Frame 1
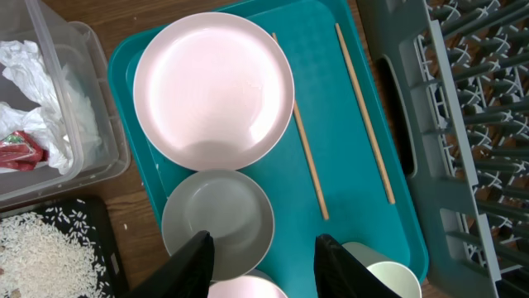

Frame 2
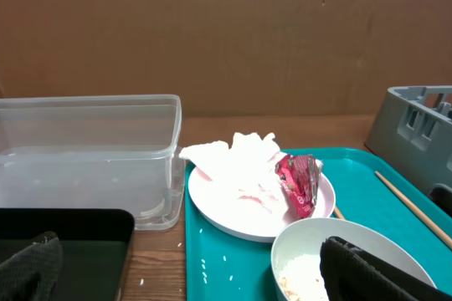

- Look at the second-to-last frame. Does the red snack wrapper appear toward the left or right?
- left
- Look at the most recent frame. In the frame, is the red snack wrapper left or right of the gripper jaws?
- right
